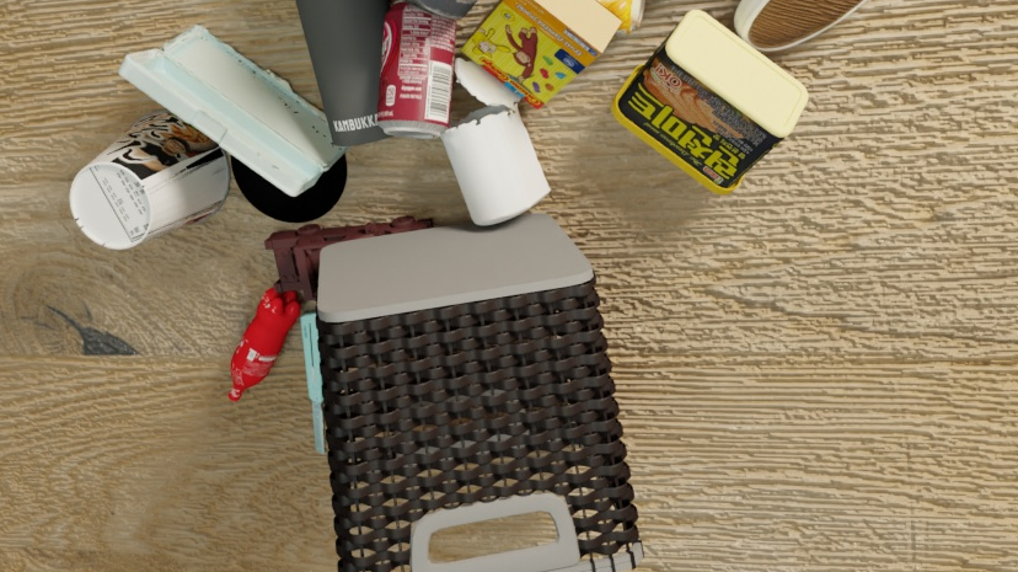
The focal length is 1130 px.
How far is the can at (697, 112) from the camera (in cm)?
95.3
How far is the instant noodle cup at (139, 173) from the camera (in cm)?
109.9
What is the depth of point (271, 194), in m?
1.074
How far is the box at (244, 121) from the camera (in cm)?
104.6
